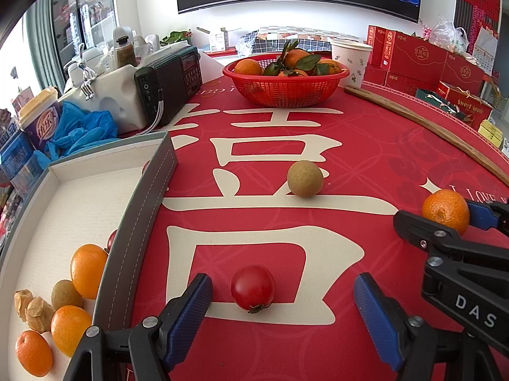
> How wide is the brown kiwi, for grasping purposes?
26 millimetres
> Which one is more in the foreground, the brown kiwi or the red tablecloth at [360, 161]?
The brown kiwi
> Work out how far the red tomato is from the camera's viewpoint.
100 millimetres
